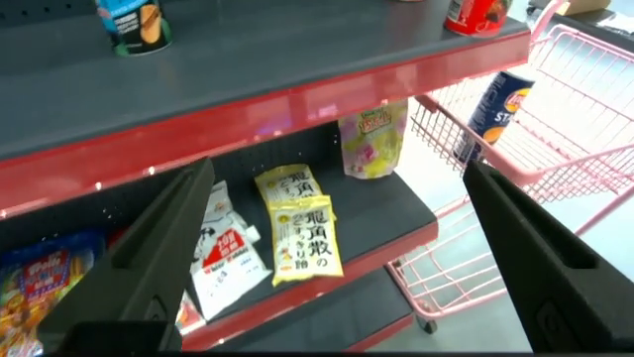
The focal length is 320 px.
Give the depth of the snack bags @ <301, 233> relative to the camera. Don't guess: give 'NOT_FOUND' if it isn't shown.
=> 25.6 inches
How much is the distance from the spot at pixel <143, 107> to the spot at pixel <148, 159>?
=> 1.8 inches
